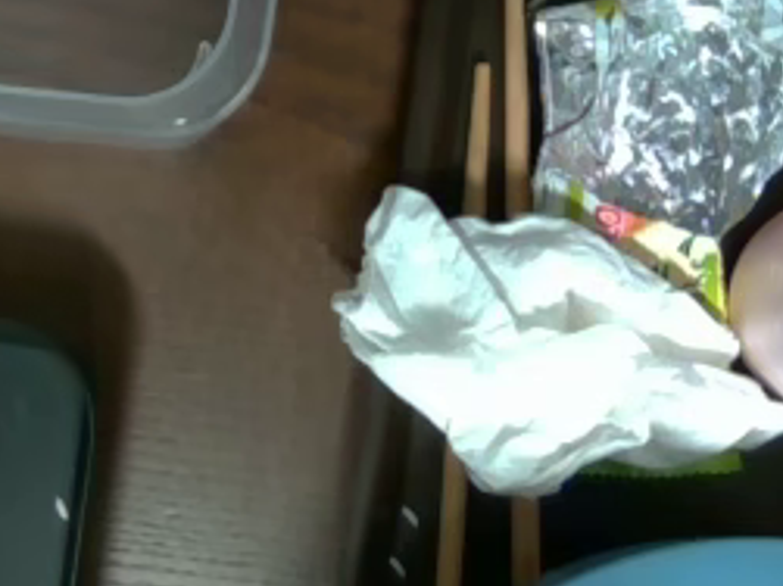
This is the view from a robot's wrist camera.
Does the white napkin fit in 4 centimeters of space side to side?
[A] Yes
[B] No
B

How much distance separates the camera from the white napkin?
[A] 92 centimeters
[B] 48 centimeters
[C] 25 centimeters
C

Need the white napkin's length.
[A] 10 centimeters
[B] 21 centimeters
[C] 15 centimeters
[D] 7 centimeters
A

